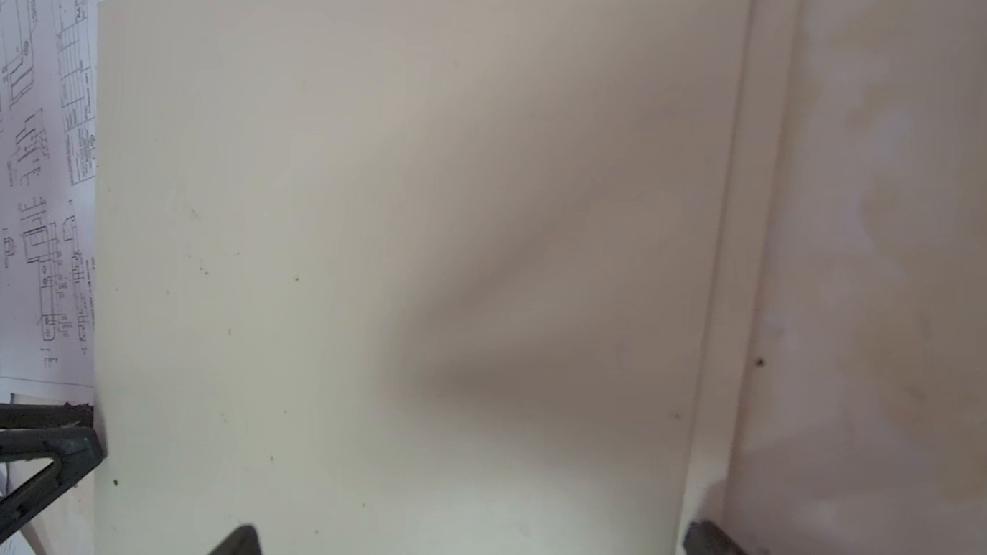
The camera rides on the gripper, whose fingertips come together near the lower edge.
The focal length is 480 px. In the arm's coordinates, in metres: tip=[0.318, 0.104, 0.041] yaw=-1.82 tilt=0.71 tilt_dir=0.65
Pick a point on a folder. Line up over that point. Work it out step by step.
Folder: at (420, 217)
Going straight down, the gripper lands at: (528, 494)
Offset right in the image ≈ -0.025 m
Offset up in the image ≈ 0.063 m
Image right, in the arm's axes = (cos(yaw), sin(yaw)) = (cos(-1.82), sin(-1.82)) = (-0.247, -0.969)
Image up, in the arm's axes = (-sin(yaw), cos(yaw)) = (0.969, -0.247)
Move = offset right × image right + offset up × image up = -0.025 × (-0.247, -0.969) + 0.063 × (0.969, -0.247) = (0.067, 0.009) m
New position = tip + move = (0.318, 0.104) + (0.067, 0.009) = (0.385, 0.113) m
Length of the move = √(0.067² + 0.009²) = 0.068 m
Lined up already (within 0.02 m)? 0.068 ≥ 0.02, so no
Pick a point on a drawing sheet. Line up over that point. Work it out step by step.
Drawing sheet: at (39, 179)
Going straight down, the gripper lands at: (528, 494)
Offset right in the image ≈ -0.316 m
Offset up in the image ≈ 0.096 m
Image right, in the arm's axes = (cos(yaw), sin(yaw)) = (cos(-1.82), sin(-1.82)) = (-0.247, -0.969)
Image up, in the arm's axes = (-sin(yaw), cos(yaw)) = (0.969, -0.247)
Move = offset right × image right + offset up × image up = -0.316 × (-0.247, -0.969) + 0.096 × (0.969, -0.247) = (0.171, 0.282) m
New position = tip + move = (0.318, 0.104) + (0.171, 0.282) = (0.489, 0.386) m
Length of the move = √(0.171² + 0.282²) = 0.330 m
Lined up already (within 0.02 m)? 0.330 ≥ 0.02, so no
